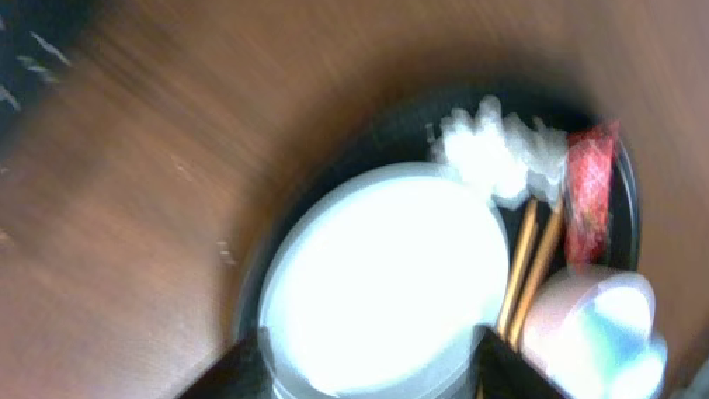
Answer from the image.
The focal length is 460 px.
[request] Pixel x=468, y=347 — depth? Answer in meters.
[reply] ~0.362 m
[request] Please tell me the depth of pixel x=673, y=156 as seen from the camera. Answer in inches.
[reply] ~16.6 in
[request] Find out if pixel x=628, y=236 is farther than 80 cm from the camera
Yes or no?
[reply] no
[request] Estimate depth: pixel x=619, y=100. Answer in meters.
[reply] ~0.370 m
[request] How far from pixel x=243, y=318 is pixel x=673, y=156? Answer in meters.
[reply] ~0.416 m
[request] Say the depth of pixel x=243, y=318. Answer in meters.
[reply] ~0.272 m
